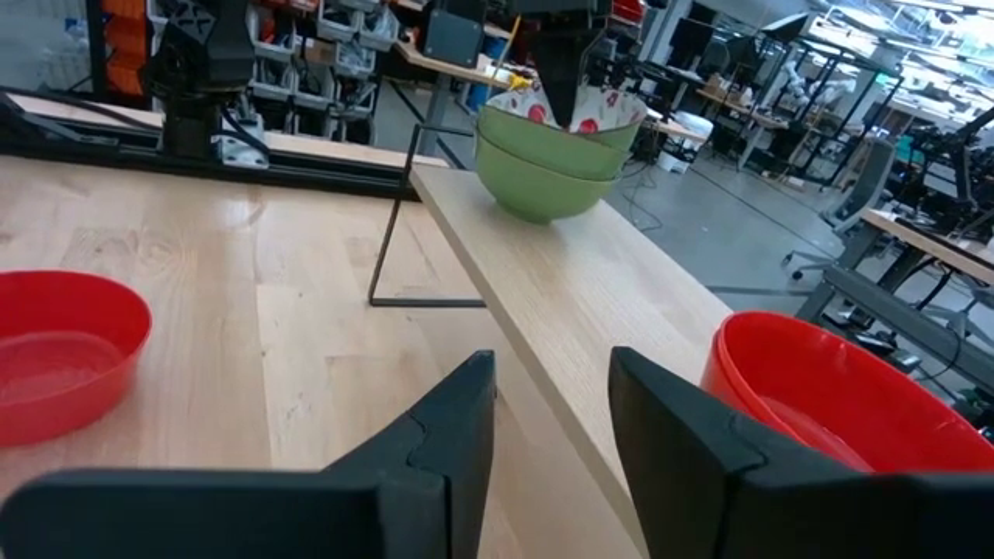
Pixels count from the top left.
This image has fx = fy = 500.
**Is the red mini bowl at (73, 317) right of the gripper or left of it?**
I'm going with left.

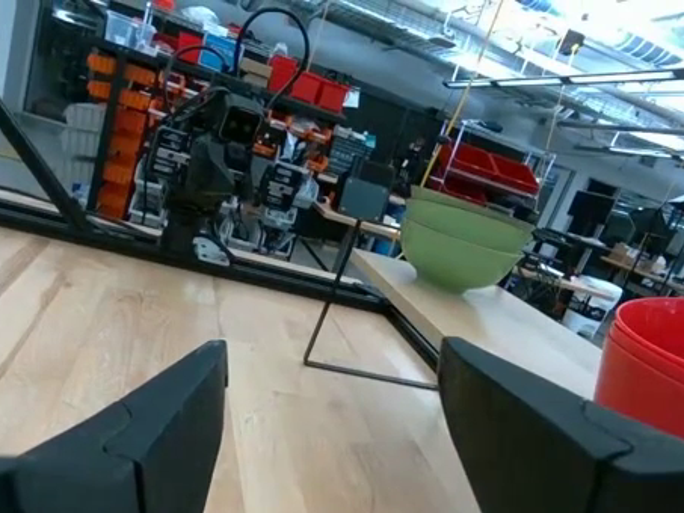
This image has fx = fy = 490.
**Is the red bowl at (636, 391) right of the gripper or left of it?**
I'm going with right.

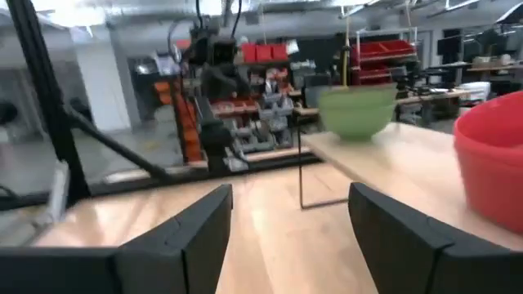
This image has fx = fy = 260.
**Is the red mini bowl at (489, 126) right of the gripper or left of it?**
I'm going with right.

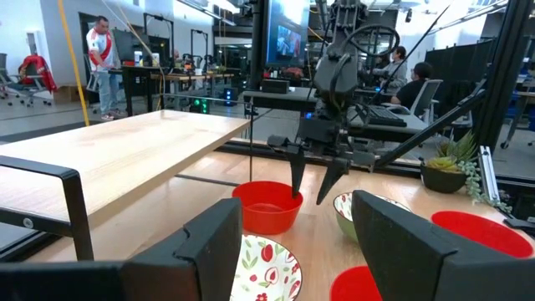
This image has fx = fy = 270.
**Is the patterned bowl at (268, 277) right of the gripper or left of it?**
I'm going with left.

